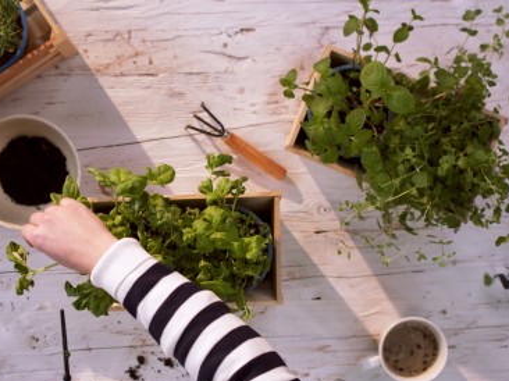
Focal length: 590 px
Input: How long is it, the wooden crate at (302, 116)? Tell me briefly.
Output: End to end, the wooden crate at (302, 116) spans about 10 in.
